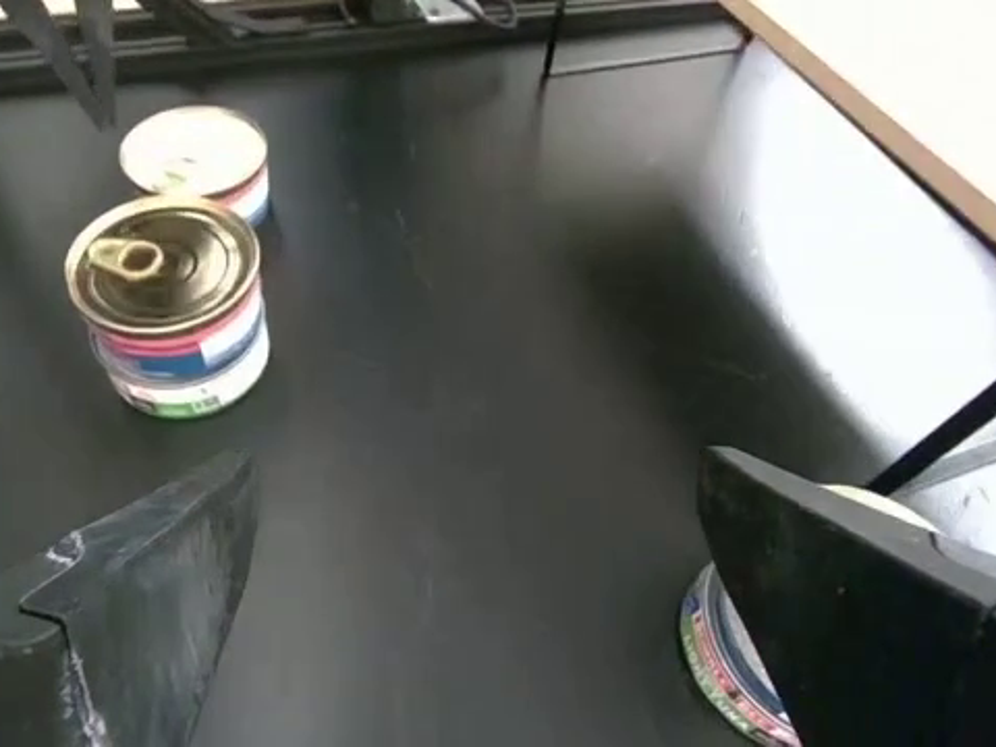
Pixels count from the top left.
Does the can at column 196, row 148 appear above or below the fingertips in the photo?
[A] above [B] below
A
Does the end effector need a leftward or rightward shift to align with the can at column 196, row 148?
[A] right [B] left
B
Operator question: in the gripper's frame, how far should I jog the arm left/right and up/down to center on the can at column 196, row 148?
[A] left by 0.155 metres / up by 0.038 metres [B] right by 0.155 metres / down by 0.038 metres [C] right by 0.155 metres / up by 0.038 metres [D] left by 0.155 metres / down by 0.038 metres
A
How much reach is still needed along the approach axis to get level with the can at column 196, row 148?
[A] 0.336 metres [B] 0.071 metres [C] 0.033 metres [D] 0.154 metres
A
